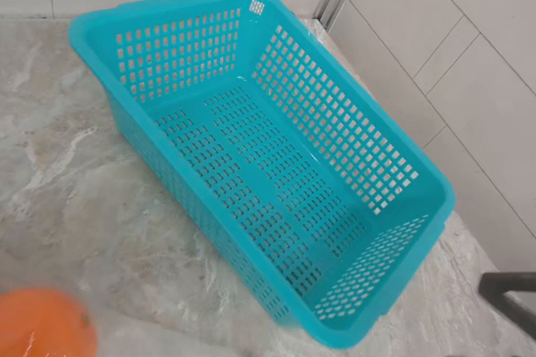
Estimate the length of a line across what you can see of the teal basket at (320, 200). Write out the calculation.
Actual span ≈ 35.5 cm
Edge pixels: (150, 0), (398, 295)
Span in pixels = √((398 − 150)² + (295 − 0)²) = 385 px
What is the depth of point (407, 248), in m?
0.366
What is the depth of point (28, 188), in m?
0.332
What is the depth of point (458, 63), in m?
0.582
